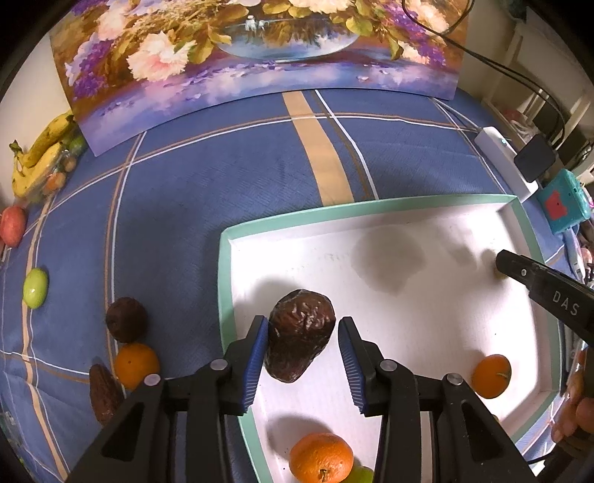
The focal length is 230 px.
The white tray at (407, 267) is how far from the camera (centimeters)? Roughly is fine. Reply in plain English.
The white tray at (407, 267) sits 16 centimeters from the camera.
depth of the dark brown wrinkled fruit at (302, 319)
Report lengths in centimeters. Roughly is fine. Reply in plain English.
Seen from the camera, the dark brown wrinkled fruit at (302, 319) lies at a depth of 11 centimeters.
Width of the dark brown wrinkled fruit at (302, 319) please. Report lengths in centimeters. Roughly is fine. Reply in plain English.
The real width of the dark brown wrinkled fruit at (302, 319) is roughly 3 centimeters.
